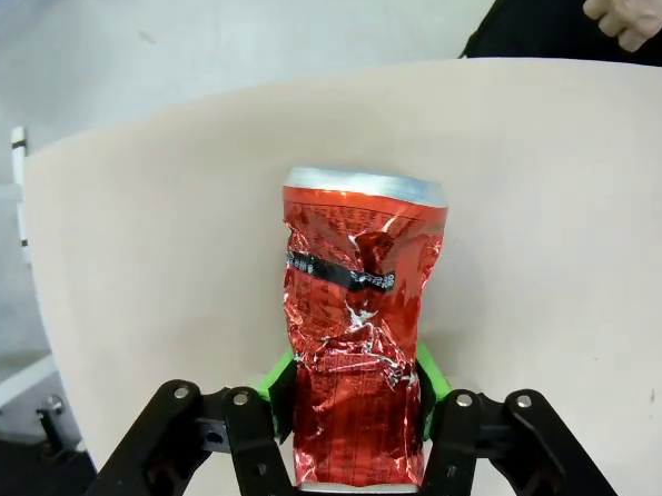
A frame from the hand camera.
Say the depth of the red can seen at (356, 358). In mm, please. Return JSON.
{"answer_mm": 119}
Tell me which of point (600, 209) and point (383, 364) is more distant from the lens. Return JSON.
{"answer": "point (600, 209)"}
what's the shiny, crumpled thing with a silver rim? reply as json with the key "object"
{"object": "crushed can"}
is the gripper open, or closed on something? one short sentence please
it's closed around the object between its jaws.
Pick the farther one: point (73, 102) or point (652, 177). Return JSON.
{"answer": "point (73, 102)"}
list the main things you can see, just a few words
crushed can, gripper, table, floor, person's hand
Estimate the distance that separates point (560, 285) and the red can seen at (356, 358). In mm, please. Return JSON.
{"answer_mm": 99}
